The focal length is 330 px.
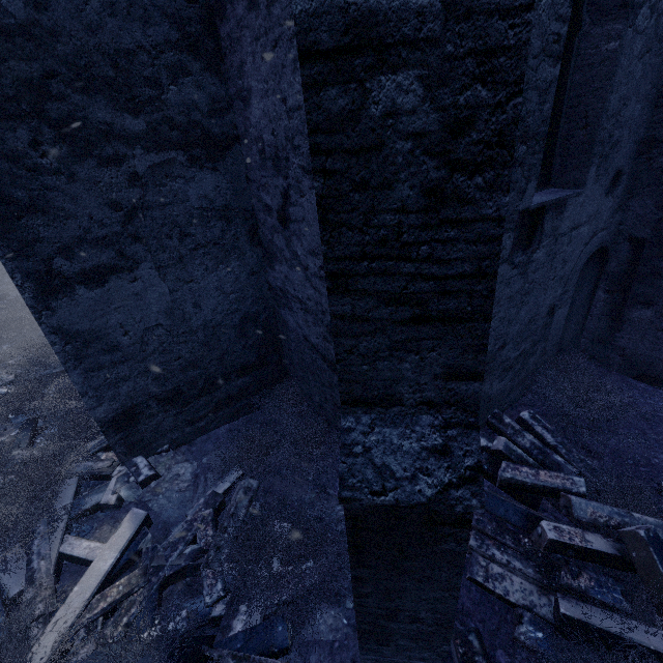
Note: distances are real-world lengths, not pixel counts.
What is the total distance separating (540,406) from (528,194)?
9.40ft

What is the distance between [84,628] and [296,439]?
2.48 metres

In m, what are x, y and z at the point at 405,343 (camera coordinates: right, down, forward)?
(0.30, 0.05, 1.33)

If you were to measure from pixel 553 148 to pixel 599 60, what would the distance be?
2.47 ft

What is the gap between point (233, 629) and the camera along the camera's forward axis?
2.66 m

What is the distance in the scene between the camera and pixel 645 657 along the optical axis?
2.17 metres

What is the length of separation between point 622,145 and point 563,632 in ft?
15.7

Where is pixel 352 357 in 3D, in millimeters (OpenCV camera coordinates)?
(89, 111, 1396)

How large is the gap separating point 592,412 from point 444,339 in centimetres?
421

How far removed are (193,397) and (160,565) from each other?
1883mm

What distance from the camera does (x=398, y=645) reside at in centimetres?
225

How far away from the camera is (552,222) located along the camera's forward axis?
138 inches

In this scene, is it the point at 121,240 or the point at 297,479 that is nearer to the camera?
the point at 121,240

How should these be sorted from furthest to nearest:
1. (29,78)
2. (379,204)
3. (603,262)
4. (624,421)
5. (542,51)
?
(603,262)
(624,421)
(29,78)
(542,51)
(379,204)

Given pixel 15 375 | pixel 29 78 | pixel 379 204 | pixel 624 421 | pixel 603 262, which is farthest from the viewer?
pixel 15 375

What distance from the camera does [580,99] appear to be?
3.36 m

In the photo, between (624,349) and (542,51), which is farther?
(624,349)

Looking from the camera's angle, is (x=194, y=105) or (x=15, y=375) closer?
(x=194, y=105)

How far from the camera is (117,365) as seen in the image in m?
3.79

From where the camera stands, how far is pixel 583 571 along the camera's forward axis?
2.66 m

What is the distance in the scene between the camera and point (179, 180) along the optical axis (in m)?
3.51

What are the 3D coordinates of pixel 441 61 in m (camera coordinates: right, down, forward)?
(0.30, -0.75, 0.92)

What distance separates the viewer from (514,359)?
4.22 metres
